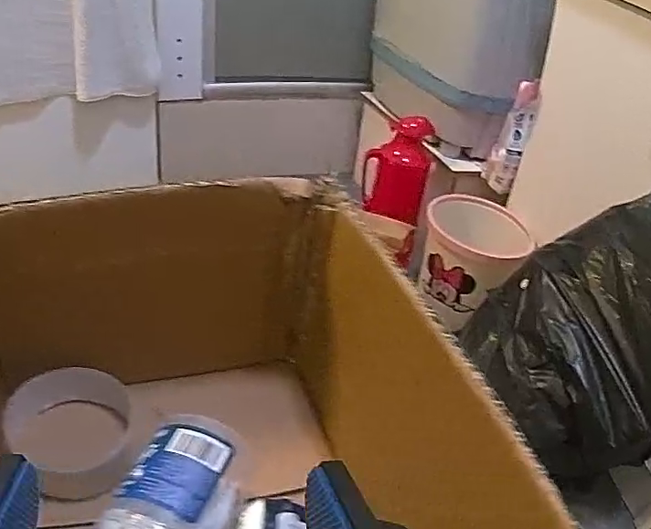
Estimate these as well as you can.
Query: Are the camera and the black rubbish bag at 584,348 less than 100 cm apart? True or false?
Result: true
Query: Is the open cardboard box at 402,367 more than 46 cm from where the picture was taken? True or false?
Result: false
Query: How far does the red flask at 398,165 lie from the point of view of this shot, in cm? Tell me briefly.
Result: Approximately 117.4 cm.
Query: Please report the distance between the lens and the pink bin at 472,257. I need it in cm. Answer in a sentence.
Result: The depth is 104.1 cm.
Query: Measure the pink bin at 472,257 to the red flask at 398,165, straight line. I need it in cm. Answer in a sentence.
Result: It comes to 26.0 cm.
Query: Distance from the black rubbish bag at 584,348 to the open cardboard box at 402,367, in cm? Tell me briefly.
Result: roughly 64.7 cm
